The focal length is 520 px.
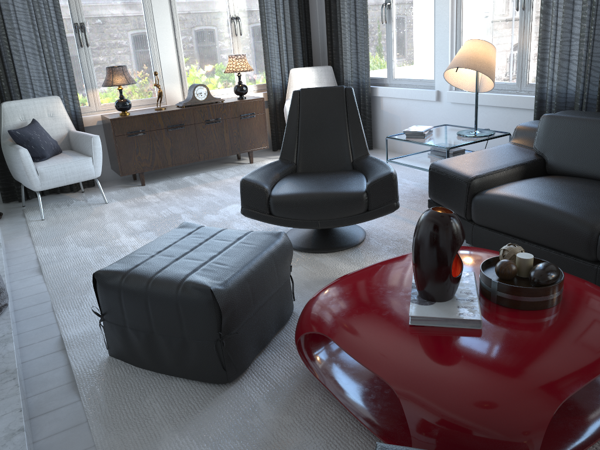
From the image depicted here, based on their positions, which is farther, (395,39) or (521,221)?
(395,39)

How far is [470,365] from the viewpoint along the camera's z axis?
4.32 ft

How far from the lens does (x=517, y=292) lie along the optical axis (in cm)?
152

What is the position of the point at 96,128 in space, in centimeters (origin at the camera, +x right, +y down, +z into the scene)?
(-180, -68, 460)

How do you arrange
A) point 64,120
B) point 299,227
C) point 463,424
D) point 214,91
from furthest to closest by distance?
point 214,91 → point 64,120 → point 299,227 → point 463,424

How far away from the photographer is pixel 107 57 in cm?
453

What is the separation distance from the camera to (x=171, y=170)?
195 inches

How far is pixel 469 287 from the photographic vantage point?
1.62 m

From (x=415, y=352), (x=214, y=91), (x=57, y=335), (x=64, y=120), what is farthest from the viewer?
(x=214, y=91)

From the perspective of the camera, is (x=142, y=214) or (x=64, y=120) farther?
(x=64, y=120)

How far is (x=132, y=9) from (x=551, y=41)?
338 centimetres

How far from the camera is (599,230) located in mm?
2033

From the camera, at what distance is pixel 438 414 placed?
48.2 inches

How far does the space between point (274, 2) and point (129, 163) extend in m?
2.15

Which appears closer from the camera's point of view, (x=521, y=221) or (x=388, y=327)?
(x=388, y=327)

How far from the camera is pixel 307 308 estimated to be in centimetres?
175

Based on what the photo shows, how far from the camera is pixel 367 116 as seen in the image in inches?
198

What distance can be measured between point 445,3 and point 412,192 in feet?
5.12

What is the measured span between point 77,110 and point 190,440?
3537 millimetres

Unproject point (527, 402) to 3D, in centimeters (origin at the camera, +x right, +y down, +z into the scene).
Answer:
(53, 46, 121)

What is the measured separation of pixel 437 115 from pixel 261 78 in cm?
190

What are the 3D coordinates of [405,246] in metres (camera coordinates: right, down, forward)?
(0.57, 0.23, 2.81)

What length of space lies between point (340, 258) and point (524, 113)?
1909mm
